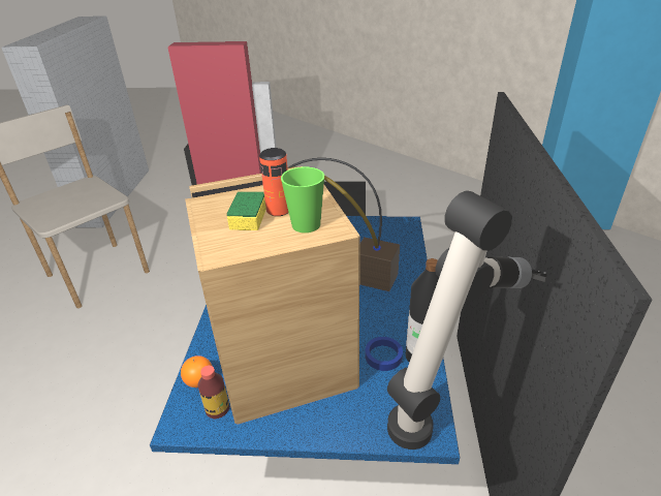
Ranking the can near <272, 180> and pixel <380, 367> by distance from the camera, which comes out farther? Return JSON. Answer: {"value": "pixel <380, 367>"}
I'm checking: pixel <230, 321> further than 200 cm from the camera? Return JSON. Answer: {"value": false}
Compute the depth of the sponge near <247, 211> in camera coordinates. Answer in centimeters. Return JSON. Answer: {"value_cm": 95.8}
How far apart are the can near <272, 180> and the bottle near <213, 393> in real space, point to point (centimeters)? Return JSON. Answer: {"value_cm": 50.4}
